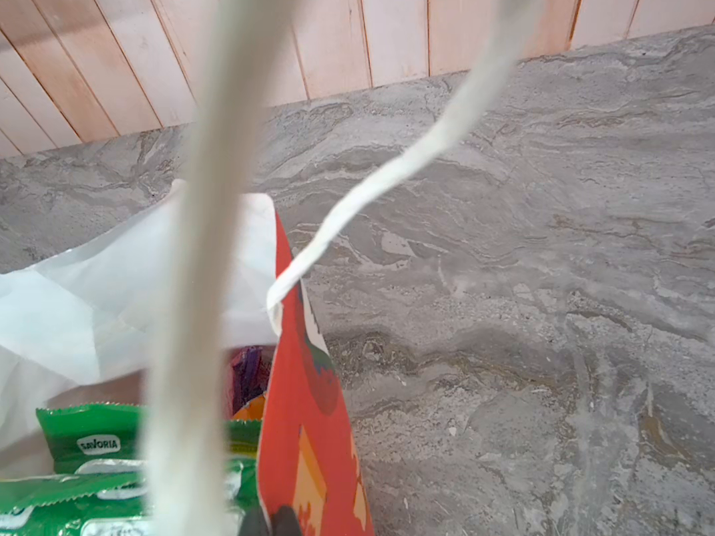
1. Depth reading at the spot at pixel 673,531? Give it in m. Tell me briefly.
About 0.303 m.
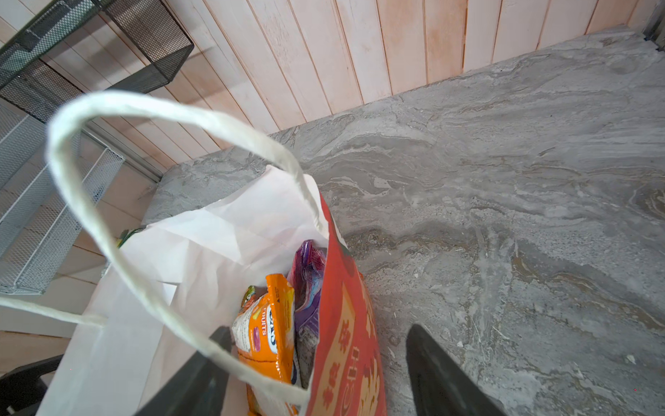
2. Depth reading at the spot at pixel 298,100? Give it in m. Tell me briefly.
About 0.559 m.
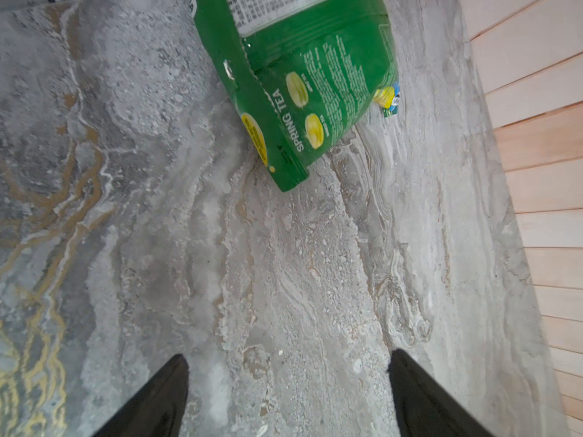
3. Depth reading at the spot at pixel 135,215? Give it in m. Tell me briefly.
About 0.120 m.
